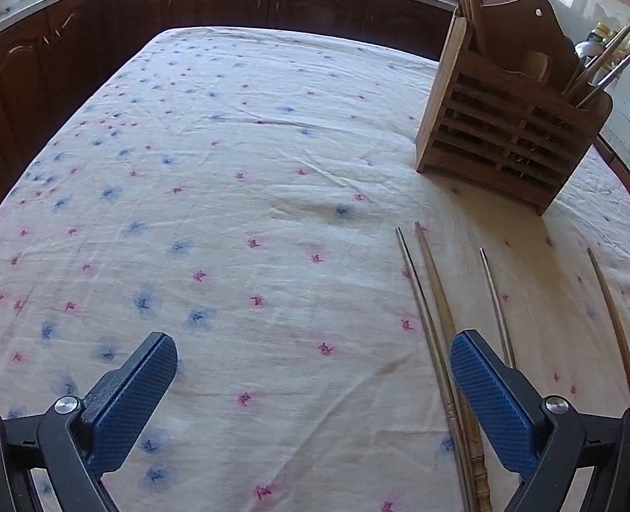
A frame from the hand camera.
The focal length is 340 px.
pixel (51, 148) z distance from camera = 23.0 centimeters
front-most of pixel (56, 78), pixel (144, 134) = pixel (144, 134)
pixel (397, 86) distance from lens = 39.1 centimeters
